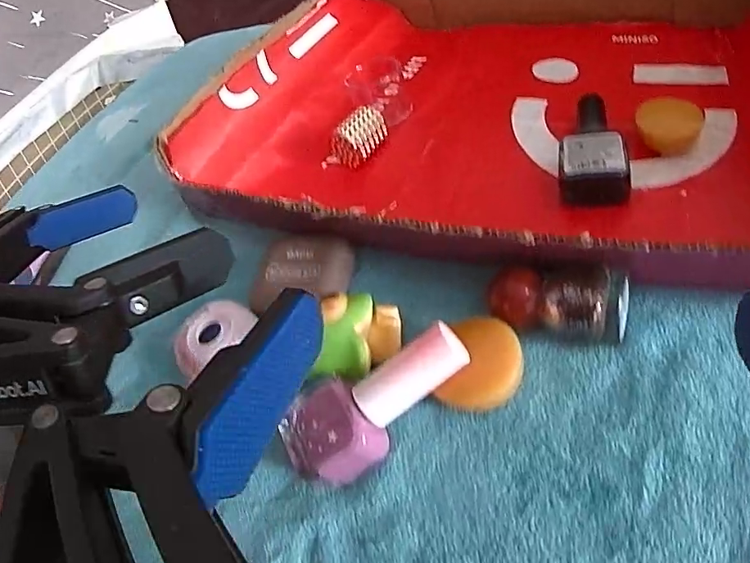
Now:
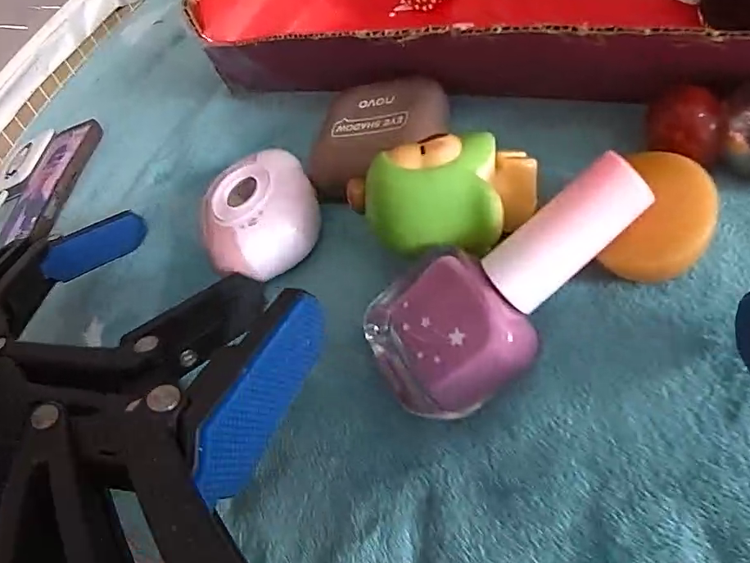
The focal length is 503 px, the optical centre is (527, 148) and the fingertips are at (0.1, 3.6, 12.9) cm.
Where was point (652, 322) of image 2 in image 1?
[473, 439]
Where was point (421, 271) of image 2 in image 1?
[314, 390]
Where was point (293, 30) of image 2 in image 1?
[240, 185]
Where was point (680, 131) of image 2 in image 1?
[507, 303]
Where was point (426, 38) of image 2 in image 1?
[331, 218]
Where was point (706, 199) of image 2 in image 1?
[513, 359]
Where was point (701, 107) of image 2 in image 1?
[527, 285]
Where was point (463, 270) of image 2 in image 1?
[339, 393]
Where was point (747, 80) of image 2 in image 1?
[569, 264]
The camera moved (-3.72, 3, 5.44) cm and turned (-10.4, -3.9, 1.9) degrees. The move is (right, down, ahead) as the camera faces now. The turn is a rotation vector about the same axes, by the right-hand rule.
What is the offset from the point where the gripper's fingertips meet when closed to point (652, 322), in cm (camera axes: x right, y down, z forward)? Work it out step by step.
Match in image 1: (473, 439)
Lens distortion: too large to triangulate
Estimated depth ~ 12.1 cm
Right of the camera ~ 3.2 cm
Down from the camera ~ 4.5 cm
Offset = (right, down, depth) - fingertips = (3.2, 4.5, 12.1) - (0.1, 3.6, 12.9) = (3.1, 0.9, -0.8) cm
Would closing now pinch that exact spot? maybe
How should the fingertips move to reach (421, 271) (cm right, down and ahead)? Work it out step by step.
Match in image 1: (314, 390)
Lens distortion: too large to triangulate
Estimated depth ~ 12.1 cm
Right of the camera = (x - centre x) * depth / focal length = (421 - 527) * 12.1 / 503 = -2.5 cm
Down from the camera = (y - centre y) * depth / focal length = (271 - 148) * 12.1 / 503 = 3.0 cm
Offset = (right, down, depth) - fingertips = (-2.5, 3.0, 12.1) - (0.1, 3.6, 12.9) = (-2.6, -0.6, -0.8) cm
Would closing now pinch that exact spot? maybe
